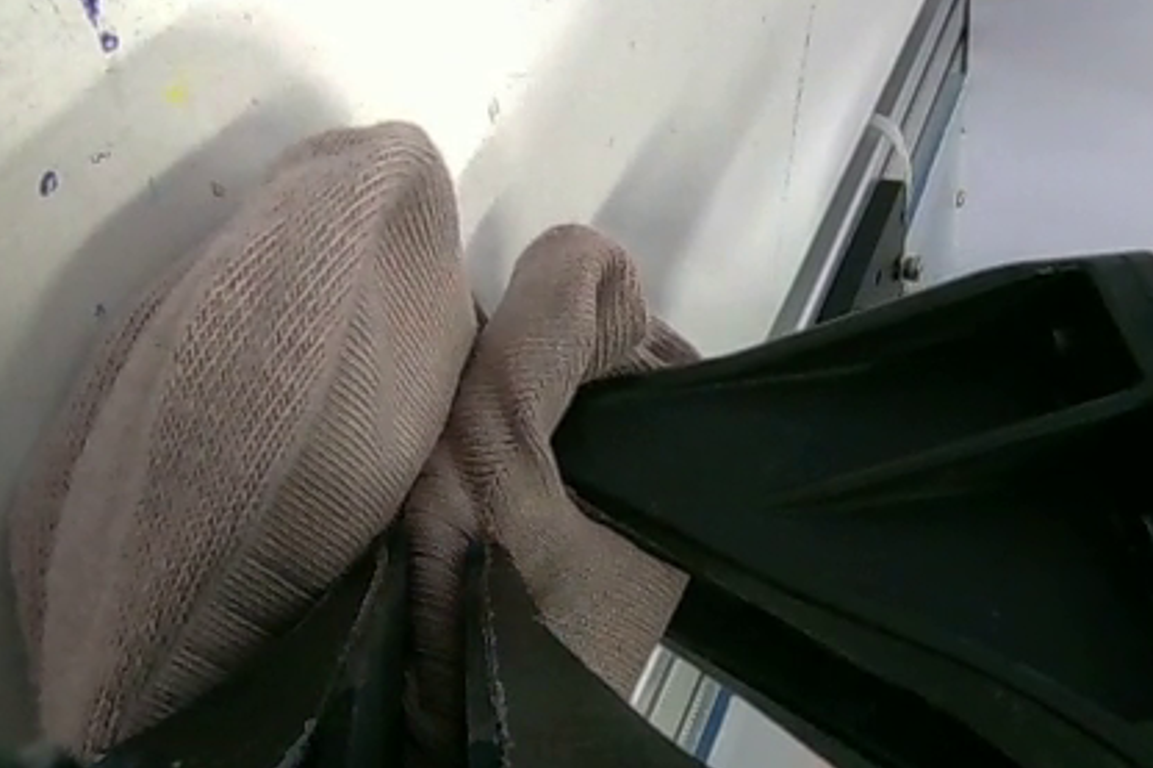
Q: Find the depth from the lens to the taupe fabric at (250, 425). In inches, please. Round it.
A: The estimated depth of the taupe fabric at (250, 425) from the camera is 4 inches.
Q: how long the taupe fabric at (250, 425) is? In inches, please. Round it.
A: At full length, the taupe fabric at (250, 425) measures close to 3 inches.
